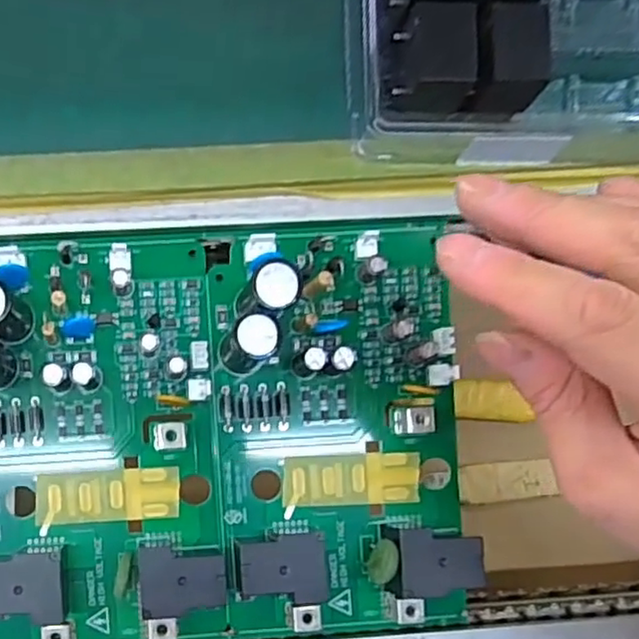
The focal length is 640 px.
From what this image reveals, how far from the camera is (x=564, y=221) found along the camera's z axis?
0.635 ft

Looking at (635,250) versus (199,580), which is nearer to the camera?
(635,250)

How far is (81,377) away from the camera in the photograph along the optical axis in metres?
0.221

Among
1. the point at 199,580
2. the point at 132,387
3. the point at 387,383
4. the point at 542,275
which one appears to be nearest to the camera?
the point at 542,275

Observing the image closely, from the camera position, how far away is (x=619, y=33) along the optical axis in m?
0.310

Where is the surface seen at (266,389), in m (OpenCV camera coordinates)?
(-0.022, 0.029, 0.254)

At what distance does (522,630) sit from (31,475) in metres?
0.203

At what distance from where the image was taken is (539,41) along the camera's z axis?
0.854ft

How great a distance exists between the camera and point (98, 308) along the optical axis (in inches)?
9.62

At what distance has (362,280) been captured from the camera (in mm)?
276

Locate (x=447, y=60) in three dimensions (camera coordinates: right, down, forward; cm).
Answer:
(3.8, -8.2, 25.7)

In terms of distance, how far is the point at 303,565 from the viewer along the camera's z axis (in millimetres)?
226

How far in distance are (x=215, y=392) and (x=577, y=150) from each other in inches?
6.40

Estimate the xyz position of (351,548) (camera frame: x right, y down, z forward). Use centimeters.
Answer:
(1.2, 9.3, 25.2)

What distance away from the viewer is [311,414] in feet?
0.849

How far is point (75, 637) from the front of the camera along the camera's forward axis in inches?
8.44

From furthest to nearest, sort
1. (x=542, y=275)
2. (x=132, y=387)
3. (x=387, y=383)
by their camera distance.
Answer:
(x=387, y=383) > (x=132, y=387) > (x=542, y=275)

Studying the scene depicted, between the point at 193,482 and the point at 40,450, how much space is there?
0.061 m

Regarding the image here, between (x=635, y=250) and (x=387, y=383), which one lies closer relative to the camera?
(x=635, y=250)

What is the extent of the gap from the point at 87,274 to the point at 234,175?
67mm

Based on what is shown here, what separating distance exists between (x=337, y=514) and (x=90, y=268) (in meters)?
0.138

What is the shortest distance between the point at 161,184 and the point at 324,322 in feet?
0.263
